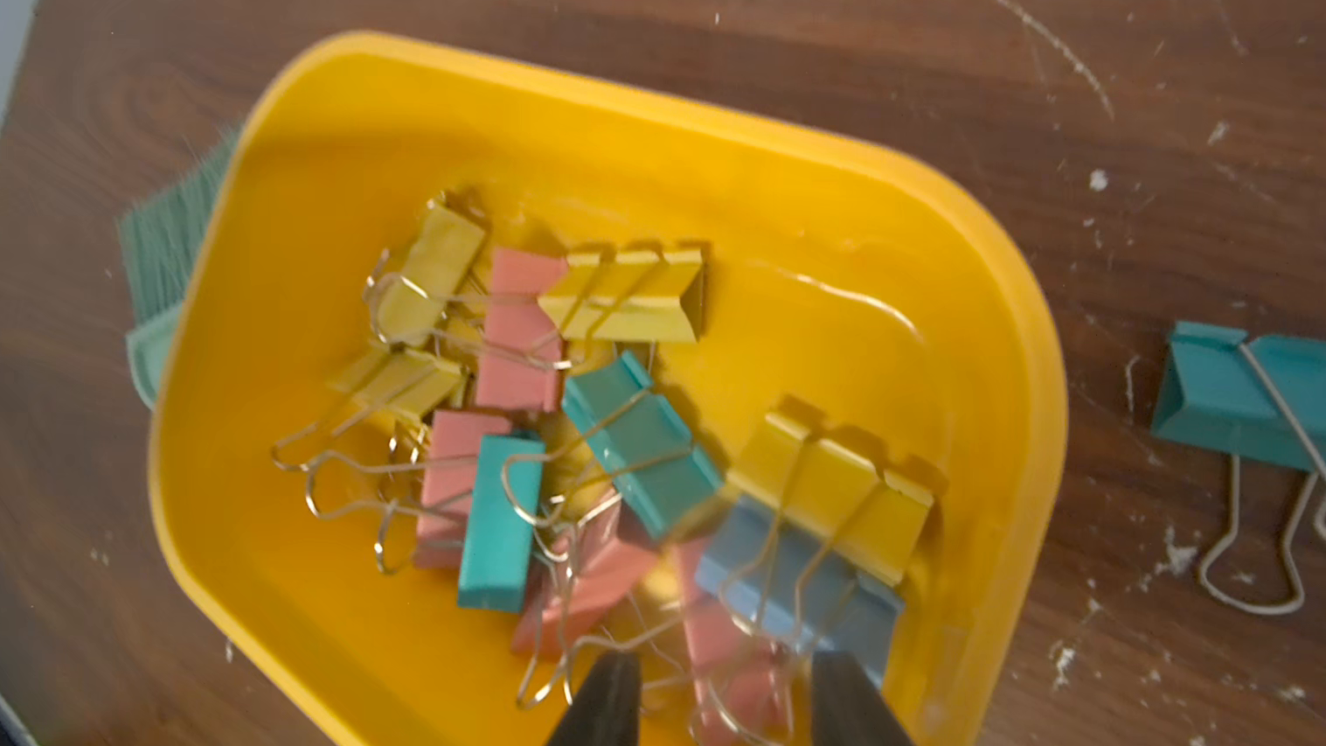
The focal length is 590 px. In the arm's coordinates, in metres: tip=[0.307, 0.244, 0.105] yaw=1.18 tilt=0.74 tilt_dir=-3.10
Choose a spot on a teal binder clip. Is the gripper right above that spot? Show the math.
Teal binder clip: at (499, 536)
Spot straight below the gripper: (786, 608)
Error right in the image ≈ -0.092 m
Error up in the image ≈ 0.014 m
Image right, in the arm's axes = (cos(yaw), sin(yaw)) = (cos(1.18), sin(1.18)) = (0.381, 0.925)
Image up, in the arm's axes = (-sin(yaw), cos(yaw)) = (-0.925, 0.381)
Move = error right * image right + error up * image up = -0.092 * (0.381, 0.925) + 0.014 * (-0.925, 0.381) = (-0.048, -0.080) m
Target = tip + move = (0.307, 0.244) + (-0.048, -0.080) = (0.259, 0.164) m
Length of the move = sqrt((-0.048)^2 + (-0.080)^2) = 0.093 m
Lined up (within 0.02 m)? 0.093 >= 0.02, so no
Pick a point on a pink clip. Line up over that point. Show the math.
Pink clip: at (517, 386)
Spot straight below the gripper: (786, 608)
Error right in the image ≈ -0.094 m
Error up in the image ≈ 0.060 m
Image right, in the arm's axes = (cos(yaw), sin(yaw)) = (cos(1.18), sin(1.18)) = (0.381, 0.925)
Image up, in the arm's axes = (-sin(yaw), cos(yaw)) = (-0.925, 0.381)
Move = error right * image right + error up * image up = -0.094 * (0.381, 0.925) + 0.060 * (-0.925, 0.381) = (-0.091, -0.064) m
Target = tip + move = (0.307, 0.244) + (-0.091, -0.064) = (0.216, 0.180) m
Length of the move = sqrt((-0.091)^2 + (-0.064)^2) = 0.111 m
Lined up to begin with (within 0.02 m)? 0.111 >= 0.02, so no
